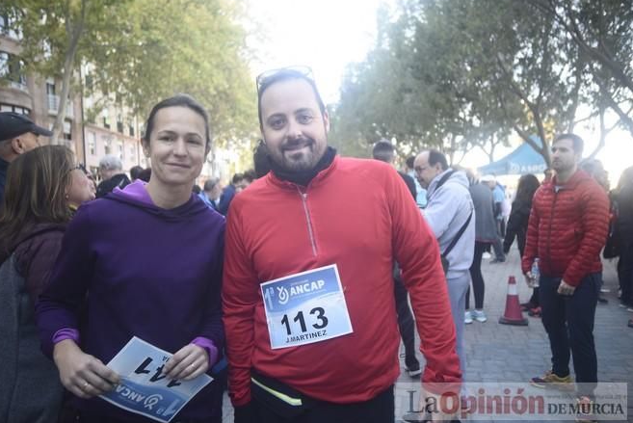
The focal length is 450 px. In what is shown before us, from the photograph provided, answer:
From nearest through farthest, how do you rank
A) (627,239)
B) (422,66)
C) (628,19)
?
(627,239), (628,19), (422,66)

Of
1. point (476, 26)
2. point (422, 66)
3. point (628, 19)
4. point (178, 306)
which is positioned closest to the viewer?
point (178, 306)

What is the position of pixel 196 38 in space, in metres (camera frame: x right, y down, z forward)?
(-4.53, -6.52, 16.74)

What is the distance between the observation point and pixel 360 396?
1.85m

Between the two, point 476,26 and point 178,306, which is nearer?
point 178,306

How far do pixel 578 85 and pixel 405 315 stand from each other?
1115 centimetres

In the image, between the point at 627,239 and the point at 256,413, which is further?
the point at 627,239

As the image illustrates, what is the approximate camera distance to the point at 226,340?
6.56 ft

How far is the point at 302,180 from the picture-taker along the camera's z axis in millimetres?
1948

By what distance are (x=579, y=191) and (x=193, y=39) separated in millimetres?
16024

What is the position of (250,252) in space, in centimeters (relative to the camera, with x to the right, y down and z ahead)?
(-29, 18, 192)

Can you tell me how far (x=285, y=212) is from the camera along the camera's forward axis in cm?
194

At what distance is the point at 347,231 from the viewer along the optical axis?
187cm

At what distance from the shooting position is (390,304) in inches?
76.3

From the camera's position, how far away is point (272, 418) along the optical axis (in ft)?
6.40

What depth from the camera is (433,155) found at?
458 cm

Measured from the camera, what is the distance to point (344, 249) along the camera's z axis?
185 centimetres

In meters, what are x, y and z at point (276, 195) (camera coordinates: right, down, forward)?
(-0.18, -0.07, 1.99)

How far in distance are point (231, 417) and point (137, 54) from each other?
53.9 ft

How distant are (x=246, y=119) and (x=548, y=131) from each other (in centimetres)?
1685

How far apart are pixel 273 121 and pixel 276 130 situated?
0.04 m

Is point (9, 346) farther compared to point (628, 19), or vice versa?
point (628, 19)

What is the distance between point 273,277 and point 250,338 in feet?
1.09
